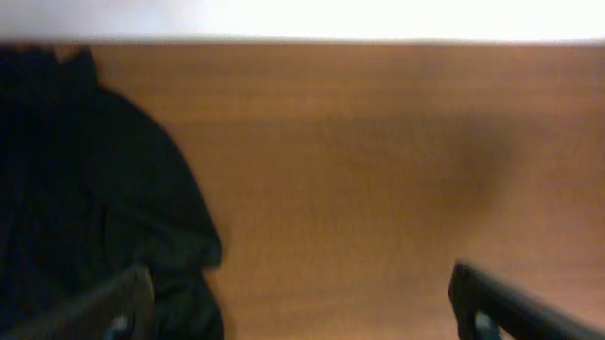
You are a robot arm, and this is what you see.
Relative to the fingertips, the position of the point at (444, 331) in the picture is lower.
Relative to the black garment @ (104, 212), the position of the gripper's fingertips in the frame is lower.
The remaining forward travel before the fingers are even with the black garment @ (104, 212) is 8.6 inches.
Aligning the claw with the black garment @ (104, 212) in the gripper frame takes 8.9 inches left and 4.8 inches down.
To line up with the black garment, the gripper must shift left.
